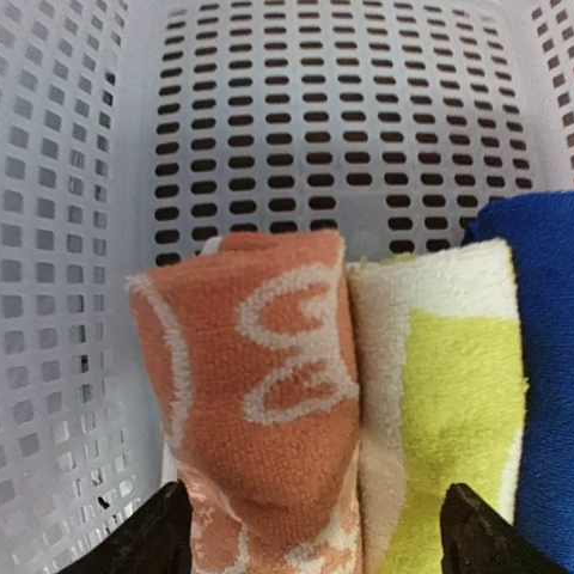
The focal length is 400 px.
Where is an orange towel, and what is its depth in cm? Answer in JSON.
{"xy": [244, 325], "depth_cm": 9.4}
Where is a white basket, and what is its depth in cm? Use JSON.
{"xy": [101, 136], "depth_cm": 13.9}
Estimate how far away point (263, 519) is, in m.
0.098
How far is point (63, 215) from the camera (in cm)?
12.5
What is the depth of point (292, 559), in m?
0.101
